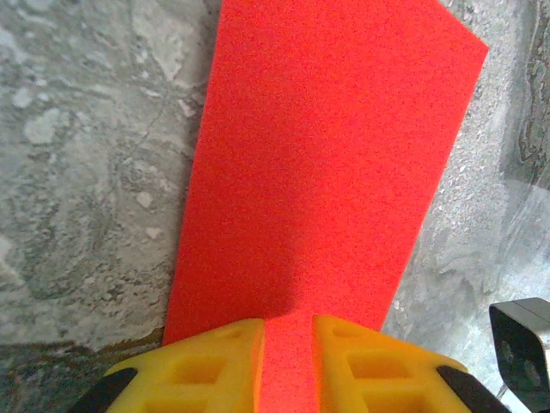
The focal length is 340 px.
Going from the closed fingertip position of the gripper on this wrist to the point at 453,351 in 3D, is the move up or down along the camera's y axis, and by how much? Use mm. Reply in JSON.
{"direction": "down", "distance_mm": 71}

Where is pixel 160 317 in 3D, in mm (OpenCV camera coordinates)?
(-25, 23, 70)

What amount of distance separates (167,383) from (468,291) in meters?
0.203

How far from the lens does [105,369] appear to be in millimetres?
67

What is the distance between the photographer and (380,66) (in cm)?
8.0

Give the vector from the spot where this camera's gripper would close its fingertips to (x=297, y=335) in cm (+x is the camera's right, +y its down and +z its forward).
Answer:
(0.4, 0.4, 1.0)

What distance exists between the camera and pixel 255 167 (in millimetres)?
69

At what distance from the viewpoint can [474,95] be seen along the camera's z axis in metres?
0.117

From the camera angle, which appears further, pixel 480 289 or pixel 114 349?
pixel 480 289

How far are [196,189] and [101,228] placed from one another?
1.7cm

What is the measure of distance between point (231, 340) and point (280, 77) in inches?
2.22

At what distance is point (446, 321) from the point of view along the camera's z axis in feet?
0.668

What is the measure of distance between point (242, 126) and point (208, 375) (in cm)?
5.1

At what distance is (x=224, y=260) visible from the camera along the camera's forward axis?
0.074m

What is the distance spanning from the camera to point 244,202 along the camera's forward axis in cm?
7.1

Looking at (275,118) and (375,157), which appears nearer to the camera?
(275,118)

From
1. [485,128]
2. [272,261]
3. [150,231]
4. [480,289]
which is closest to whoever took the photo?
[150,231]

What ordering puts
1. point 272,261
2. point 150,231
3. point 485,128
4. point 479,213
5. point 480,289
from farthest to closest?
point 480,289, point 479,213, point 485,128, point 272,261, point 150,231

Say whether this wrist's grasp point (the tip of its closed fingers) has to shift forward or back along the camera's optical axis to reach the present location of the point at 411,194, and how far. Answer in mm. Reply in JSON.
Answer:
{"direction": "forward", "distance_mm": 19}

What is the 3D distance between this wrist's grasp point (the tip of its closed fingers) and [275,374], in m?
0.020

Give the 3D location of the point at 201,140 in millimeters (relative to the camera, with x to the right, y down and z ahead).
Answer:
(-14, -12, 60)

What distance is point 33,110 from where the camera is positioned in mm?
44

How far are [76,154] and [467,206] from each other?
6.13 inches

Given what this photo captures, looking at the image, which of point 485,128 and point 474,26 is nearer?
point 474,26

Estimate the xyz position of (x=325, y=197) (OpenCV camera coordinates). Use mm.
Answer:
(12, -2, 86)

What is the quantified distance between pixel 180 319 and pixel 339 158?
0.053 m

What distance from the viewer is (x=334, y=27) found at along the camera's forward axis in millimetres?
68
